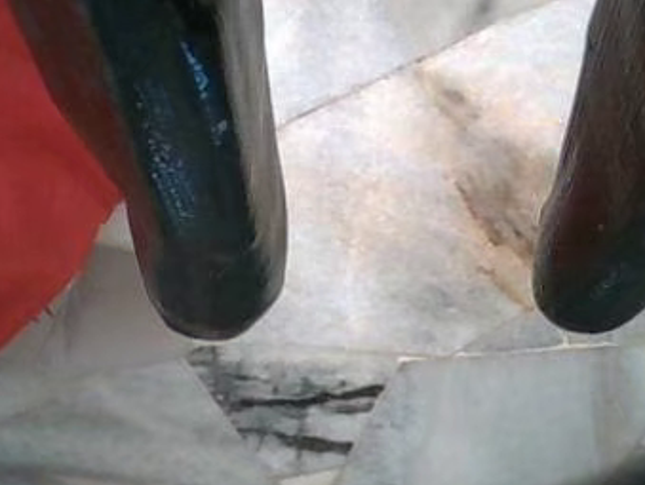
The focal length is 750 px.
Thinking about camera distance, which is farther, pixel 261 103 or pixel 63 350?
pixel 63 350

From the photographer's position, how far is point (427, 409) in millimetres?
767

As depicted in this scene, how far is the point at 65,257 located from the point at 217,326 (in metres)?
0.427

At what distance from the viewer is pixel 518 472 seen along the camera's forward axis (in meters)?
0.807

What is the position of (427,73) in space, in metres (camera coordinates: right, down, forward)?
(0.085, -0.136, 0.620)

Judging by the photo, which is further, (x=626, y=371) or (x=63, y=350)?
(x=626, y=371)

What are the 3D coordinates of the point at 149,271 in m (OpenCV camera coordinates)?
(-0.019, 0.003, 0.083)

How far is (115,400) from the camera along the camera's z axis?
0.759 metres

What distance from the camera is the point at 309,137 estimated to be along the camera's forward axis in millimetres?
641

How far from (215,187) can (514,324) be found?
0.690 metres

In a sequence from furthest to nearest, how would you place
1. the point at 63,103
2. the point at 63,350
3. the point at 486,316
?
the point at 486,316, the point at 63,350, the point at 63,103

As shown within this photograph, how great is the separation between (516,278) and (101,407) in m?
0.434

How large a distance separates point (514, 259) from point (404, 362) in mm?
149

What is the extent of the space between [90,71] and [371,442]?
76.3cm

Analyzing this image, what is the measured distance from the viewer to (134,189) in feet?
0.220

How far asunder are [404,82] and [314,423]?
0.358 m

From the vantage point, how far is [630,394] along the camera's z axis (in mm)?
765

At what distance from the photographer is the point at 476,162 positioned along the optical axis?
652 mm

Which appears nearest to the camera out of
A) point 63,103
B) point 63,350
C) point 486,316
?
point 63,103

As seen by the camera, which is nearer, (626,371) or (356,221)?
(356,221)

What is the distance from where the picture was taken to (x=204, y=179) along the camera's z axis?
0.066 m

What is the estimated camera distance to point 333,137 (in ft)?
2.104

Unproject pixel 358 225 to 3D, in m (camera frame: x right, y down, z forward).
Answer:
(0.032, -0.014, 0.675)
